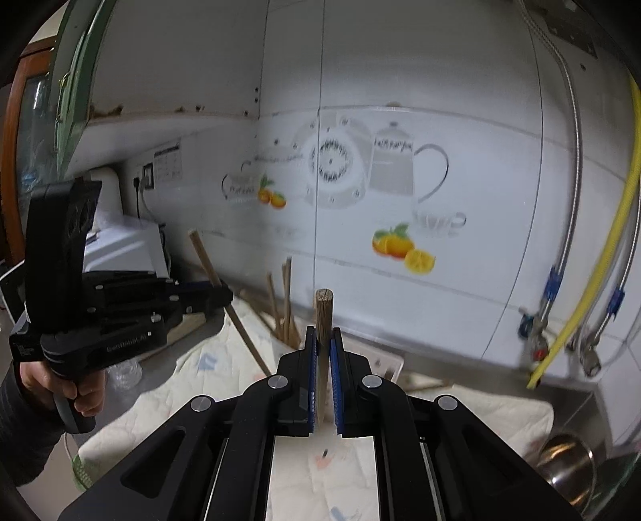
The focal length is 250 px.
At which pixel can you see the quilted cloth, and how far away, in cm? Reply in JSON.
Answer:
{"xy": [500, 408], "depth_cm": 30.1}

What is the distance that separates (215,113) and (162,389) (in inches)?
19.83

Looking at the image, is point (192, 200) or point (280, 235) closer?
point (280, 235)

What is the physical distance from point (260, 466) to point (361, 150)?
0.360m

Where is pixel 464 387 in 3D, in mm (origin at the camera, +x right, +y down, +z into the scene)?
(252, 200, 342)

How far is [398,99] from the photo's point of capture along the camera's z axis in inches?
10.35

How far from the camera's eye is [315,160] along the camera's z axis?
0.359 metres

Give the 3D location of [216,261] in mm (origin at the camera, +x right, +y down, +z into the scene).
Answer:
(-259, -29, 581)

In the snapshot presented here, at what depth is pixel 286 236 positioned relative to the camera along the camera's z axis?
1.457 ft

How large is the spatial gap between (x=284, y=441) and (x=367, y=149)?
1.508 ft

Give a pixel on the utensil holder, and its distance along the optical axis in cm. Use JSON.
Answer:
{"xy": [381, 362], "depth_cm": 33.3}

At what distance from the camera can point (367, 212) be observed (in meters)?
0.353

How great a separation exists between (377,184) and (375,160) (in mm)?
35

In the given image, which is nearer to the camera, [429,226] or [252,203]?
[429,226]

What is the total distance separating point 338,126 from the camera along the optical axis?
31.9 cm

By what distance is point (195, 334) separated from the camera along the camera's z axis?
55.1cm

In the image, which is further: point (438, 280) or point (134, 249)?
point (134, 249)

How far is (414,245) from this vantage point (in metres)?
0.337

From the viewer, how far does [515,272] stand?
270mm
